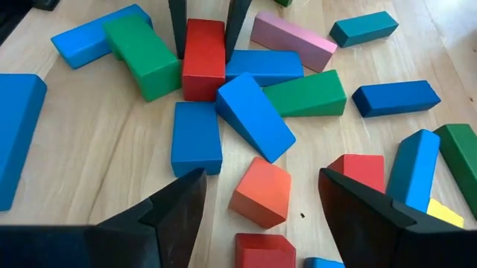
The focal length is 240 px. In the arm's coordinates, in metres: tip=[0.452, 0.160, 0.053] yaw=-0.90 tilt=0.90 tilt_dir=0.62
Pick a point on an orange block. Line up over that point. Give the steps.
Orange block: at (261, 190)
Spot straight below the gripper: (257, 189)
Offset right in the picture ~ 0.002 m
Offset up in the picture ~ 0.001 m
Picture right, in the arm's axes = (cos(yaw), sin(yaw)) = (cos(-0.90), sin(-0.90)) = (0.622, -0.783)
Picture up, in the arm's axes = (-sin(yaw), cos(yaw)) = (0.783, 0.622)
Move = offset right * picture right + offset up * picture up = 0.002 * (0.622, -0.783) + 0.001 * (0.783, 0.622) = (0.002, -0.001) m
Goal = tip + move = (0.452, 0.160) + (0.002, -0.001) = (0.454, 0.159) m
Length of the move = sqrt(0.002**2 + (-0.001)**2) = 0.002 m
Lined up already (within 0.02 m)? 0.002 < 0.02, so yes
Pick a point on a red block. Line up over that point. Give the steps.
Red block: at (262, 251)
Spot straight below the gripper: (257, 189)
Offset right in the picture ~ 0.003 m
Offset up in the picture ~ -0.028 m
Picture right, in the arm's axes = (cos(yaw), sin(yaw)) = (cos(-0.90), sin(-0.90)) = (0.622, -0.783)
Picture up, in the arm's axes = (-sin(yaw), cos(yaw)) = (0.783, 0.622)
Move = offset right * picture right + offset up * picture up = 0.003 * (0.622, -0.783) + (-0.028) * (0.783, 0.622) = (-0.020, -0.020) m
Goal = tip + move = (0.452, 0.160) + (-0.020, -0.020) = (0.432, 0.140) m
Length of the move = sqrt((-0.020)**2 + (-0.020)**2) = 0.028 m
Lined up already (within 0.02 m)? 0.028 >= 0.02, so no
